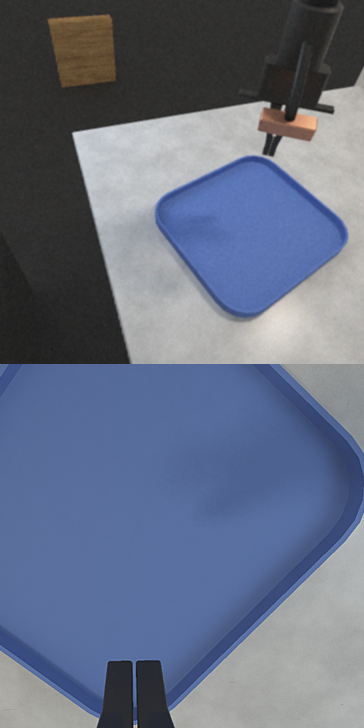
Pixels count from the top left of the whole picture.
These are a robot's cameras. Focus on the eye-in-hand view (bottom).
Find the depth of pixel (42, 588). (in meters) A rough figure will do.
0.25 meters
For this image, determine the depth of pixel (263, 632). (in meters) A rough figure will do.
0.29 meters
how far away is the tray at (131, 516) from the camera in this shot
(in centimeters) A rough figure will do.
25 centimeters
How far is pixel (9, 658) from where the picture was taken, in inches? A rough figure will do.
10 inches
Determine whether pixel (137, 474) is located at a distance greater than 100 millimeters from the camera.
Yes
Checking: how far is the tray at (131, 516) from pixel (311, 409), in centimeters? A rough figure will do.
15 centimeters
